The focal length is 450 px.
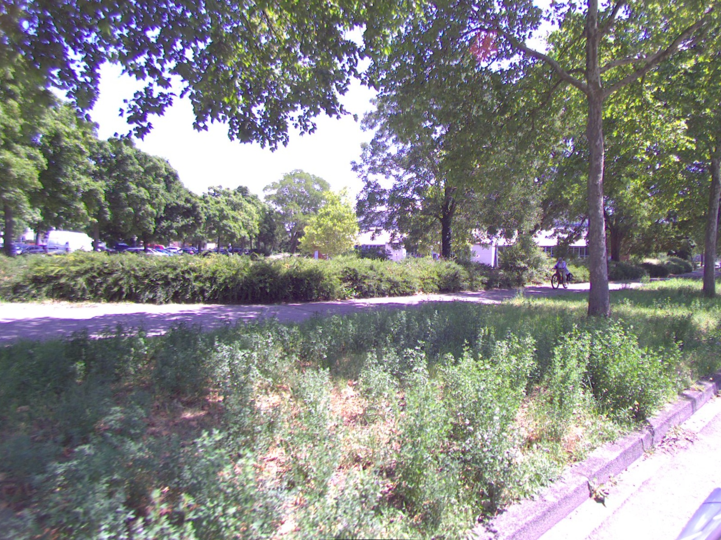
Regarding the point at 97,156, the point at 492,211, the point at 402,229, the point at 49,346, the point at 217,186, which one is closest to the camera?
the point at 49,346

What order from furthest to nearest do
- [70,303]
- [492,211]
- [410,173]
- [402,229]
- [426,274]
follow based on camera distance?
1. [410,173]
2. [402,229]
3. [492,211]
4. [426,274]
5. [70,303]

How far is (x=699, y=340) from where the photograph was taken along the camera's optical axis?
699 centimetres

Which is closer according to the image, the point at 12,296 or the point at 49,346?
the point at 49,346

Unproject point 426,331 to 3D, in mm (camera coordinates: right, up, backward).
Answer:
(1001, -895, -6763)

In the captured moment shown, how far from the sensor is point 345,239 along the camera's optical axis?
165ft

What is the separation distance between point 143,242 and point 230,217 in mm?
20175

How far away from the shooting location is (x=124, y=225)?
34.3m

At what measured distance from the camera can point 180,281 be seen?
12.5 metres

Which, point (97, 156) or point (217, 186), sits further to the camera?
point (217, 186)

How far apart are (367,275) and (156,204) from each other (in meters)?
25.1

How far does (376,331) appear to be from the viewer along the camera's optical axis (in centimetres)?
683

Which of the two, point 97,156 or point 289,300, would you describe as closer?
point 289,300

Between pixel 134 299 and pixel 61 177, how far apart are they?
15521mm

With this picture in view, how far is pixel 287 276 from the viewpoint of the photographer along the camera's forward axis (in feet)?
43.3

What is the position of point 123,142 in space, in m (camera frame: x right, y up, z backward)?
(-3.22, 1.67, -6.16)

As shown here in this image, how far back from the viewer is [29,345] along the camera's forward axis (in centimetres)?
642

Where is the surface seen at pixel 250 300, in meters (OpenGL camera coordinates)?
(-3.12, -0.85, -12.90)

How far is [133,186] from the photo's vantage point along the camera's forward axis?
31.1 metres

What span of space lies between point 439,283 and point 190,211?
3144 cm

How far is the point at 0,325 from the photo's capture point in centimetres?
876

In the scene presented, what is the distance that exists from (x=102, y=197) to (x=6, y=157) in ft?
59.7

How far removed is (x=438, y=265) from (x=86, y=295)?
12199mm
